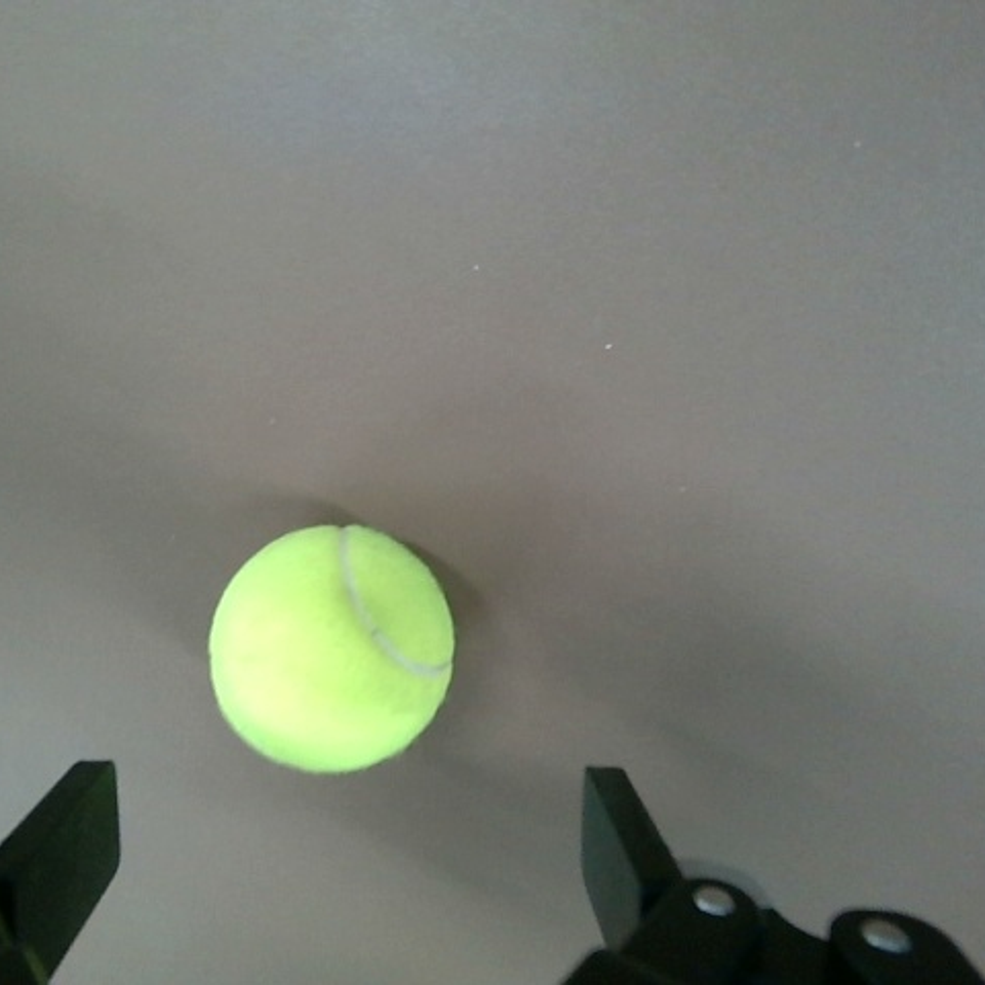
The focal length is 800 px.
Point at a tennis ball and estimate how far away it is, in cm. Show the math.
Pixel: (333, 631)
Endpoints: (331, 526), (331, 772)
Apparent size = 772 - 526 = 246 px
Real size: about 6.0 cm
Depth = focal length * real size / apparent size = 800 * 6.0 / 246 = 19.5 cm
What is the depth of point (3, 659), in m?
0.261
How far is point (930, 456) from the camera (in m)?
0.206
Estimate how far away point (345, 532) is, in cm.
20.4
